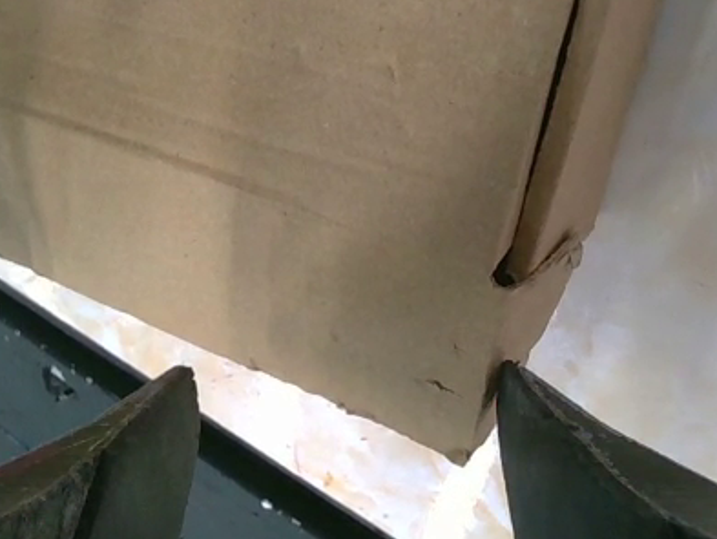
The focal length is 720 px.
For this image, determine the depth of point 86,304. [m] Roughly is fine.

0.30

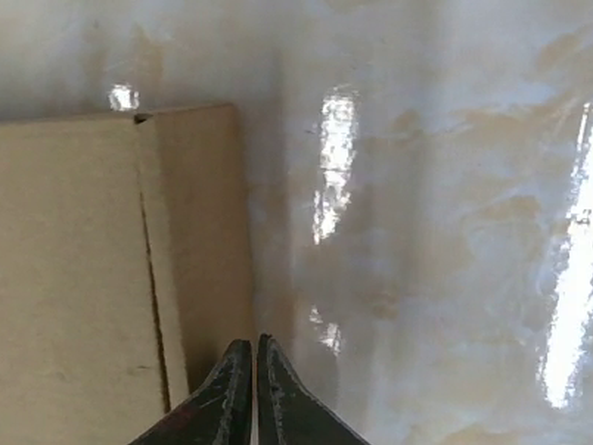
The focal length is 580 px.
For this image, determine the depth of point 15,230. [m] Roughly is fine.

0.13

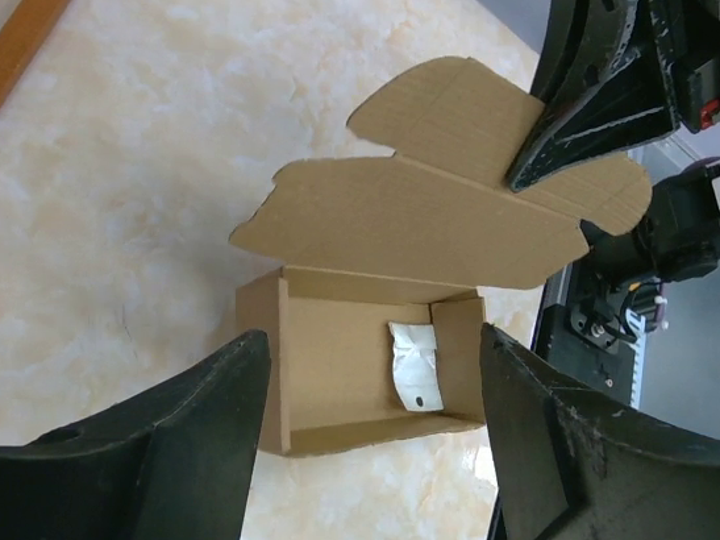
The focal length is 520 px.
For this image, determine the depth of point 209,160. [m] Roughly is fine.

0.39

